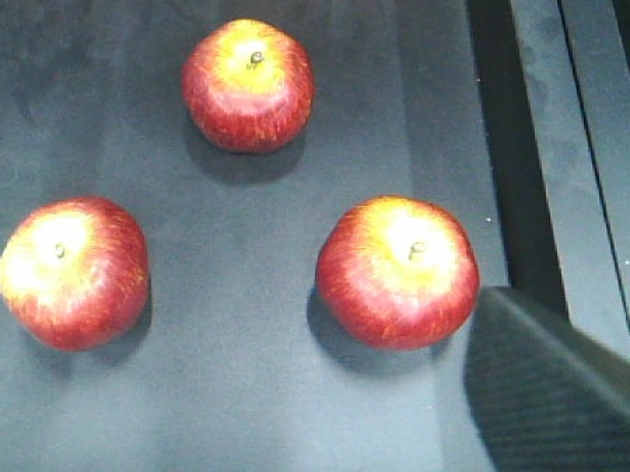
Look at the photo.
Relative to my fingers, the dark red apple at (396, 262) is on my right.
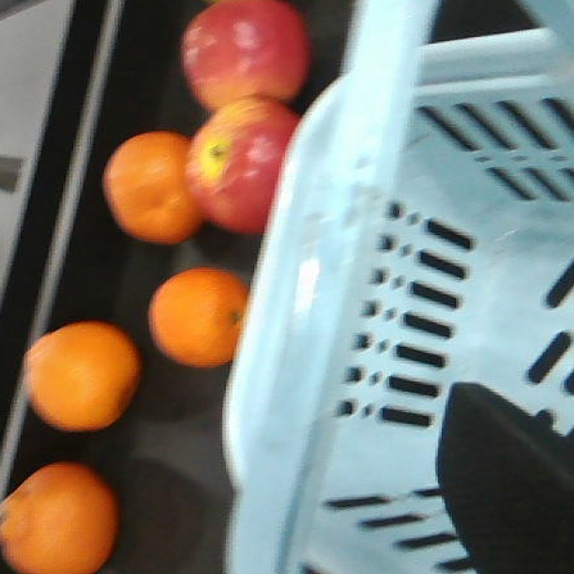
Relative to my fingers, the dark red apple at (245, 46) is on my right.
